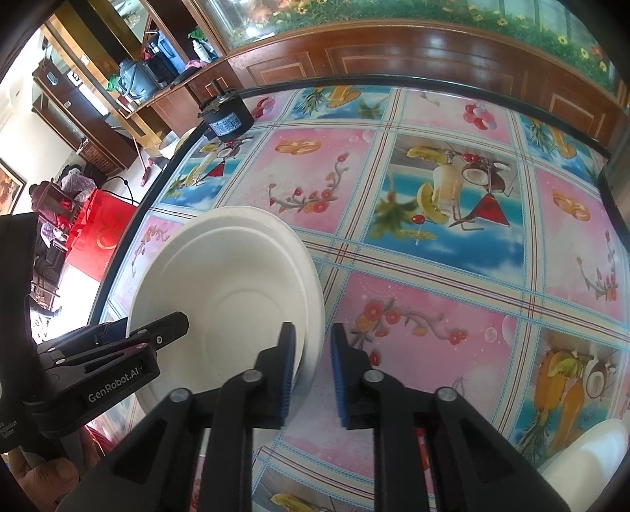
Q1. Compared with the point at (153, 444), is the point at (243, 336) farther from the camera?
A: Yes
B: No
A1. A: Yes

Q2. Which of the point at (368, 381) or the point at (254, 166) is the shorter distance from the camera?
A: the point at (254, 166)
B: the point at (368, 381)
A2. B: the point at (368, 381)

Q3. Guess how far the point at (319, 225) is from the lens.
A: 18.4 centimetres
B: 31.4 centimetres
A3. A: 18.4 centimetres

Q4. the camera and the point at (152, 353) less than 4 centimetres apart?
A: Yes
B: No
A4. B: No

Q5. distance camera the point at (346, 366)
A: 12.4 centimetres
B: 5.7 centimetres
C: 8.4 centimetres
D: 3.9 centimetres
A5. C: 8.4 centimetres

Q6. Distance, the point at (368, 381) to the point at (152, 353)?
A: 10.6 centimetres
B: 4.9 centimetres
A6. A: 10.6 centimetres

